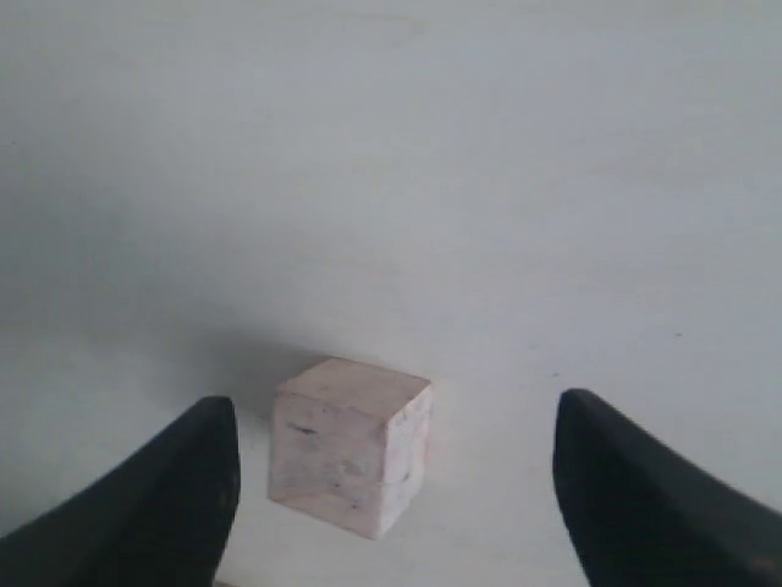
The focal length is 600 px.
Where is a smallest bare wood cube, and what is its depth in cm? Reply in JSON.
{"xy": [351, 421], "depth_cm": 17.5}
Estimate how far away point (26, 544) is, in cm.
6.9
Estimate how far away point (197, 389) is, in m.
0.25
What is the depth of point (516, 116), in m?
0.18
